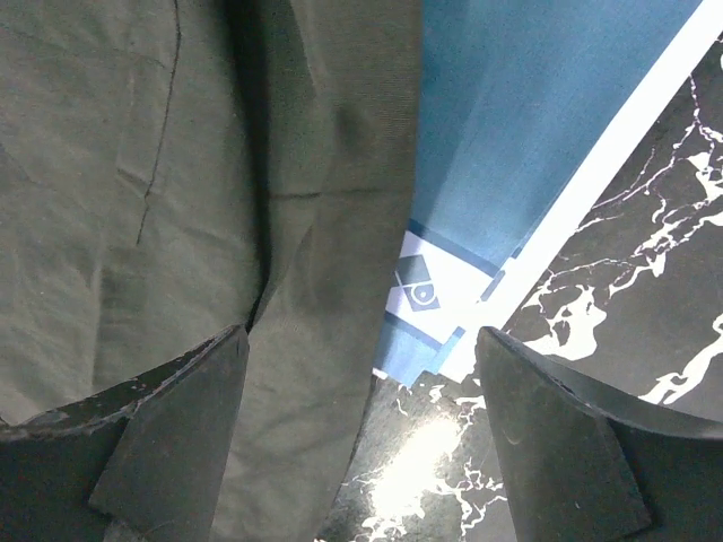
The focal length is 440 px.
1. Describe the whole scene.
A dark olive-grey cloth with soft folds covers the left side, partly overlapping a blue cloth with white bands. Both lie on a glossy black surface with white marble-like veins and a bright reflection near the bottom. Two dark gripper fingers reach in from the lower corners.
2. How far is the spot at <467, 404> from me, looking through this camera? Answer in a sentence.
The distance from the camera to the spot at <467, 404> is 24.1 centimetres.
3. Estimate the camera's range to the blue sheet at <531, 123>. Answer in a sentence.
Seen from the camera, the blue sheet at <531, 123> lies at a depth of 16.9 centimetres.
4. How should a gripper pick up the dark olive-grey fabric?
Pinch a raised fold gently.
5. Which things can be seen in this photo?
A dark olive-grey cloth, a blue and white cloth, a black marbled surface with white veins, and two dark gripper fingers.
